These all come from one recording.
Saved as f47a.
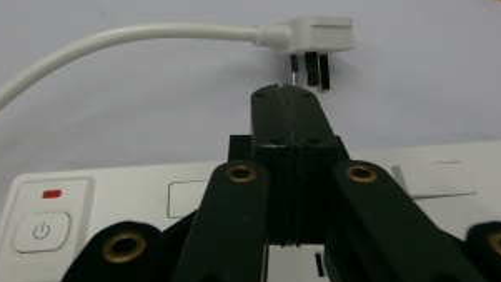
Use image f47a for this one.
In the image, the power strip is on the right.
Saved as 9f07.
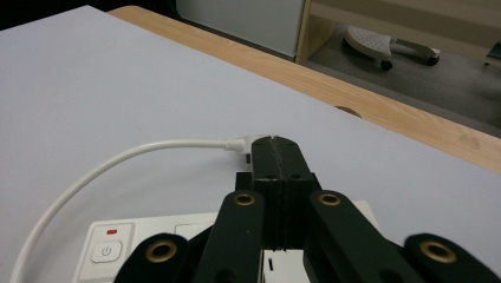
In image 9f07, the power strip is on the left.
